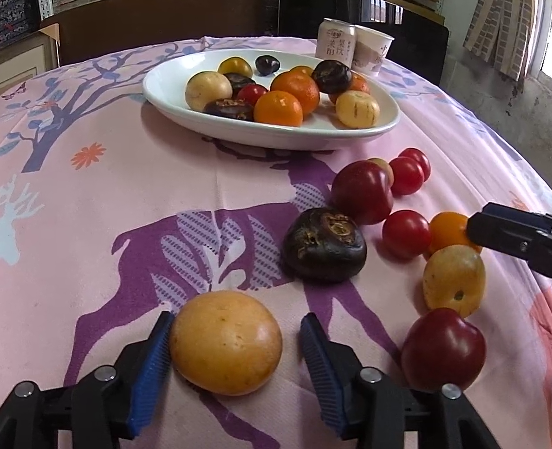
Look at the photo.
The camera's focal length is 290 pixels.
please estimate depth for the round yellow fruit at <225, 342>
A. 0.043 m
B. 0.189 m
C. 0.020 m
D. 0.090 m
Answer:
D
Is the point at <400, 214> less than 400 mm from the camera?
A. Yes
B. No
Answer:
A
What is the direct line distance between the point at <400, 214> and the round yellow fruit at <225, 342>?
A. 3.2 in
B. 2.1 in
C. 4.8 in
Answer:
C
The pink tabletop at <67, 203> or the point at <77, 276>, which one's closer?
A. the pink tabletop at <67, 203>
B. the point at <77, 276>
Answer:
B
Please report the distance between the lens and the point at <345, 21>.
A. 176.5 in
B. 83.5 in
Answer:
B
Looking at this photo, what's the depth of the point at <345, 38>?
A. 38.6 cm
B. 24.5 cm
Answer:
A
